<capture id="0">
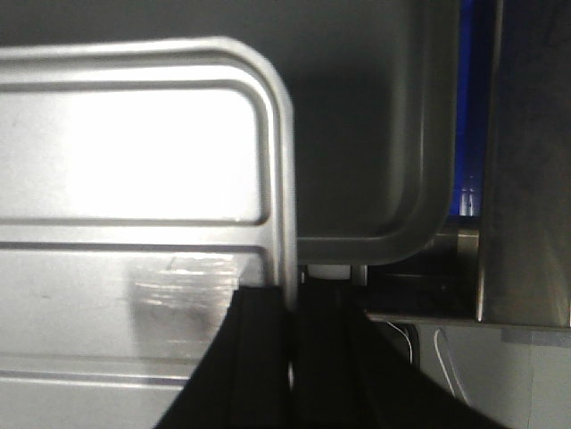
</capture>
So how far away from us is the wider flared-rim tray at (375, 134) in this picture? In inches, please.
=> 8.8
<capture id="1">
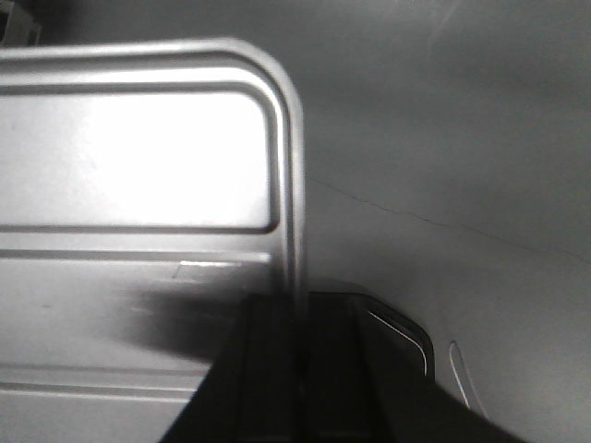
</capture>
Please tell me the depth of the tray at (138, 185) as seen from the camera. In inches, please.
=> 4.3
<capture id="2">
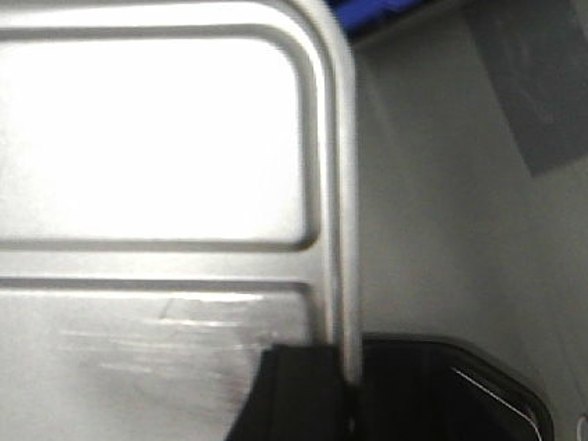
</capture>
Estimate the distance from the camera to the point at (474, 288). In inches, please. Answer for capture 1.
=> 36.7
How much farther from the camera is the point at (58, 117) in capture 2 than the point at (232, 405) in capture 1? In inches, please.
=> 2.3
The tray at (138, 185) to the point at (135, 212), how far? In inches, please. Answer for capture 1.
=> 0.3
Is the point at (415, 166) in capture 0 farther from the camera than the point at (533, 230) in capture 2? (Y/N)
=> N
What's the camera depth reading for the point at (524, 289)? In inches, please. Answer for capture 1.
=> 36.6
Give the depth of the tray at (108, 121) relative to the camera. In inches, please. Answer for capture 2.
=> 5.0
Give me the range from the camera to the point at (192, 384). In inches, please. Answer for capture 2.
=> 5.4
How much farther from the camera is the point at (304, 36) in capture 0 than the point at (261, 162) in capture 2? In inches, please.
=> 3.6
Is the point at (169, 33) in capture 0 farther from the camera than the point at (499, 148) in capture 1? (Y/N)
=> N
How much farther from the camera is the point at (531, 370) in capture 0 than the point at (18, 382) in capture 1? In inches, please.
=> 32.3
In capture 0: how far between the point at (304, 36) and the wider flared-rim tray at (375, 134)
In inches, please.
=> 2.3
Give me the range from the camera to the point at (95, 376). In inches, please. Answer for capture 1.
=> 5.2
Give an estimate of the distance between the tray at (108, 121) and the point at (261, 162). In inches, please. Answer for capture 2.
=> 1.1
